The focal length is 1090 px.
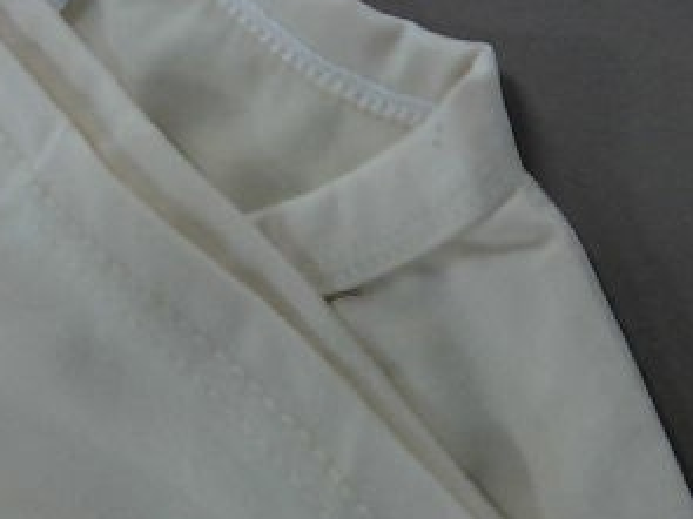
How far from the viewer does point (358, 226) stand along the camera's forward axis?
0.179 m

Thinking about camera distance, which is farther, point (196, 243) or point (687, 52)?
point (196, 243)

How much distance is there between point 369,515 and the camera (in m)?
0.180

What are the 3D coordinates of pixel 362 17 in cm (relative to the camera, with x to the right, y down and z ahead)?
(0.3, -4.0, 17.8)

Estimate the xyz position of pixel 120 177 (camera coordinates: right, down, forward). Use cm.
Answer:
(-4.0, -1.5, 19.7)

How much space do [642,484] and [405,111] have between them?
2.73 inches

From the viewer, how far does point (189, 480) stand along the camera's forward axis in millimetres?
195

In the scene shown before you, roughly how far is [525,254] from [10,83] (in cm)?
10.3

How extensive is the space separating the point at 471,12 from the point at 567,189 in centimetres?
3.2

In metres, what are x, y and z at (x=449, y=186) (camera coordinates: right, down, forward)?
(0.017, -0.012, 0.173)

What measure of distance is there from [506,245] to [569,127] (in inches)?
0.83

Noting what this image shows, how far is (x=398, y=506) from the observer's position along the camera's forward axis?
0.585 ft

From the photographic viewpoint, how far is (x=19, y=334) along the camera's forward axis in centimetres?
20.6

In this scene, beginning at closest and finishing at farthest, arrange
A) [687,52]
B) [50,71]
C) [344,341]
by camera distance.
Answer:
1. [687,52]
2. [344,341]
3. [50,71]

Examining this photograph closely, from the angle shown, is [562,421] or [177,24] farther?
[177,24]

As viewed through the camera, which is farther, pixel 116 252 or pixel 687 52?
pixel 116 252

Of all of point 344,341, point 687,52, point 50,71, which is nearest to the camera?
point 687,52

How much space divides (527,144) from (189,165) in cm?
6.0

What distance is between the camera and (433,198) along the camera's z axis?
6.86 inches

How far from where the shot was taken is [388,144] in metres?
0.177

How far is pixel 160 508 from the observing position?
197 mm

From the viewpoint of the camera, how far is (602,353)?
0.167m
